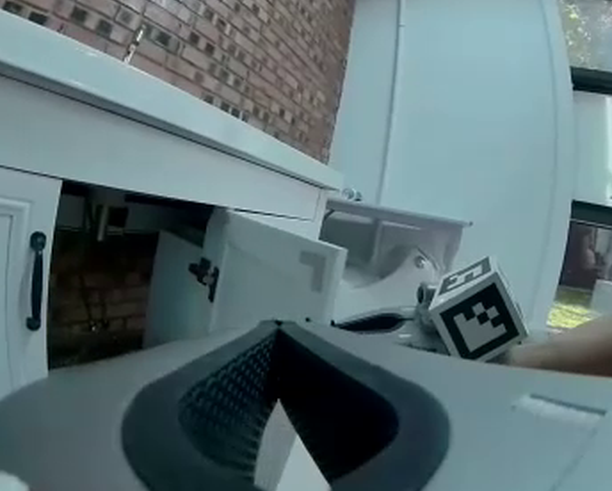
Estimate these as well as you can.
Q1. Distance, the open door at (274, 269) to pixel (335, 15)? (in centimeters) Reply in plain English.
A1. 182.5cm

Q2. Distance, pixel (470, 56) to pixel (141, 178)? (in centimeters) Reply in plain English.
A2. 183.0cm

Q3. Distance, pixel (68, 207) to pixel (209, 189)? (in centimeters) Reply in plain English.
A3. 36.9cm

Q4. Distance, pixel (491, 331) to pixel (79, 180)? (in centimeters) Reply in plain English.
A4. 44.0cm

Q5. Please report the distance between the lens and the open door at (274, 269). (in centimeters) Reply in plain English.
A5. Maybe 40.9cm.

Q6. Which is the far one, pixel (491, 331) or pixel (470, 56)? Reply in plain English.
A6. My answer is pixel (470, 56).

Q7. Pixel (209, 189) or pixel (141, 178), farther from camera? Reply in plain English.
A7. Pixel (209, 189) sits farther back.

Q8. Let me know the depth of pixel (335, 15). (in centimeters) Reply in plain English.
A8. 136.7cm or so.

